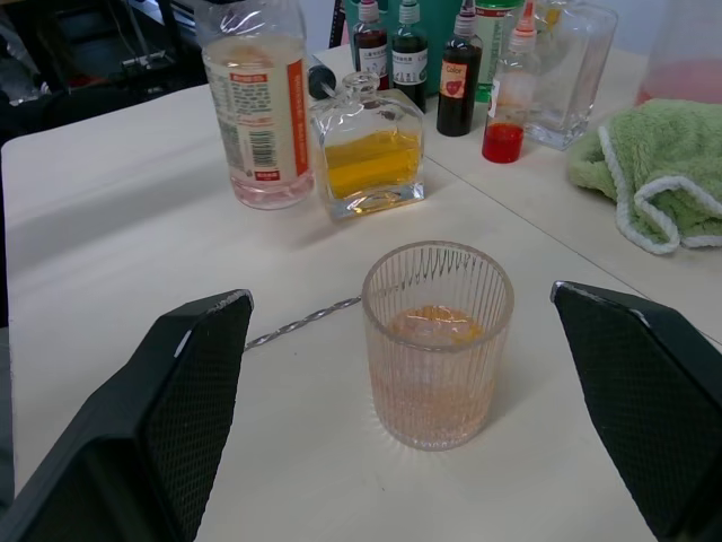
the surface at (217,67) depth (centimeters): 31.9
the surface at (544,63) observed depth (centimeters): 40.2
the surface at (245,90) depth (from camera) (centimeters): 32.3
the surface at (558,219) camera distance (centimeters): 37.2
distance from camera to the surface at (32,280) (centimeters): 35.4
